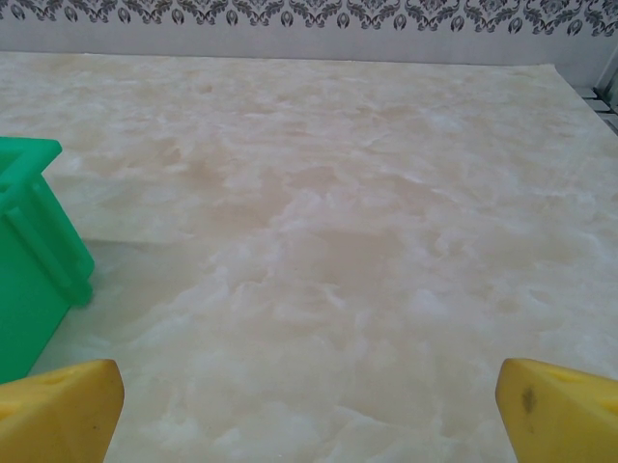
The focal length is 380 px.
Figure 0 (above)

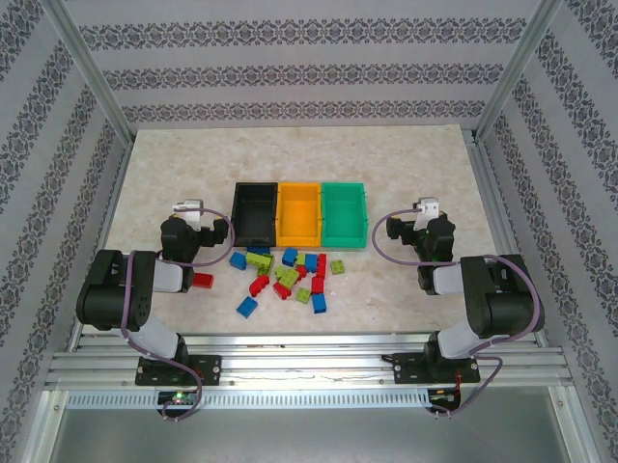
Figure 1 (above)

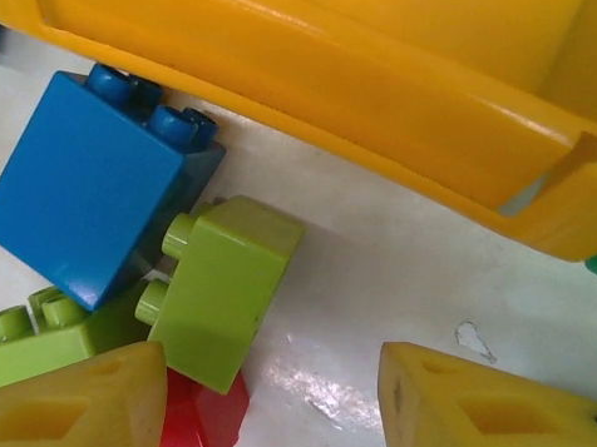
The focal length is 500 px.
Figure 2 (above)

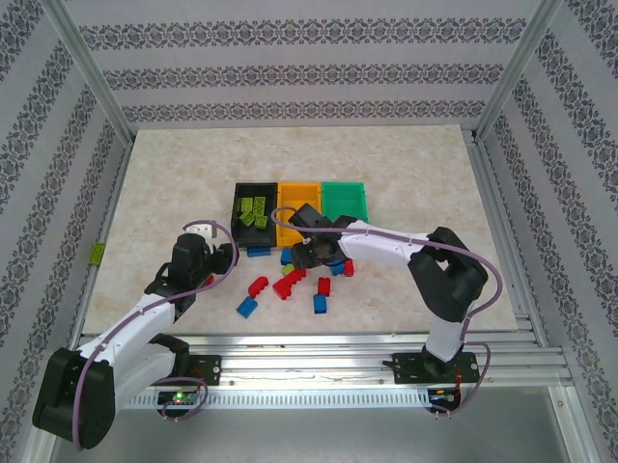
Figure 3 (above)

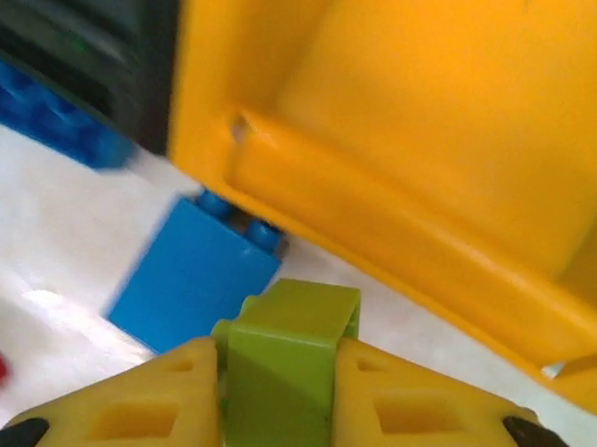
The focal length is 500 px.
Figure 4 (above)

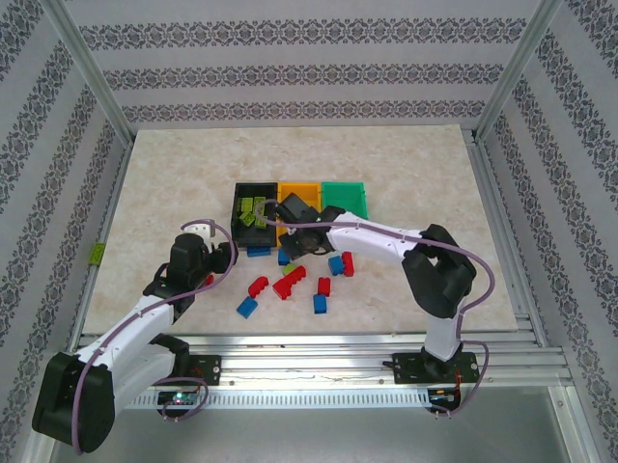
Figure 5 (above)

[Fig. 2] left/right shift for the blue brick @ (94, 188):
Left 1.4 inches.
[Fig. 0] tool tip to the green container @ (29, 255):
5.5 inches.
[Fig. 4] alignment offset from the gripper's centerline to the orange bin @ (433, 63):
Right 1.9 inches, up 1.6 inches.
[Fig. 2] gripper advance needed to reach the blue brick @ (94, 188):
0.8 inches.
